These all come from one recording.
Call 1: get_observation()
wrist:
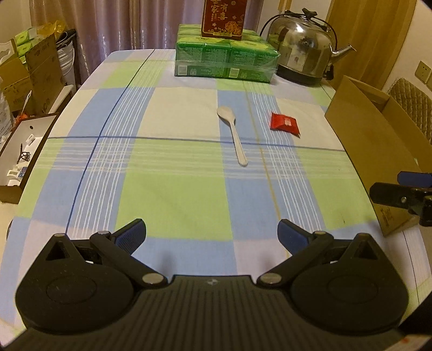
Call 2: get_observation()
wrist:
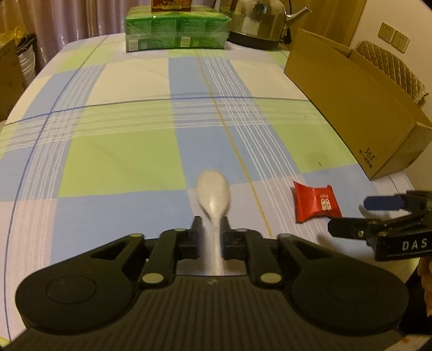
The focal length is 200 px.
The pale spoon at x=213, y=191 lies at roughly 18.8 centimetres from the camera.
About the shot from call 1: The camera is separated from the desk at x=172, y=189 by 27.4 centimetres.
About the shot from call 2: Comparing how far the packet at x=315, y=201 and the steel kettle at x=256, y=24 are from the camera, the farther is the steel kettle.
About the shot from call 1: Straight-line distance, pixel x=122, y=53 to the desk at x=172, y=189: 57.1 centimetres.
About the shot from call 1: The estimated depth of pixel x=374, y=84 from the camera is 70.6 centimetres.
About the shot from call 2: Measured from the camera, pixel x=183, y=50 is 43.4 centimetres away.
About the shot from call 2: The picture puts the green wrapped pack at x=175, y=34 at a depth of 40.3 centimetres.
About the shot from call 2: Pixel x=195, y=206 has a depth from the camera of 19.6 centimetres.
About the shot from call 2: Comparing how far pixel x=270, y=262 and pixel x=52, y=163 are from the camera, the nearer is pixel x=270, y=262.
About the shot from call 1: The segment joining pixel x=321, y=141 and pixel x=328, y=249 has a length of 37.8 centimetres.
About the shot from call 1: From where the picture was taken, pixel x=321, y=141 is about 38.7 centimetres away.
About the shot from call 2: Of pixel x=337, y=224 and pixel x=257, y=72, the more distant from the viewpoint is pixel x=257, y=72.
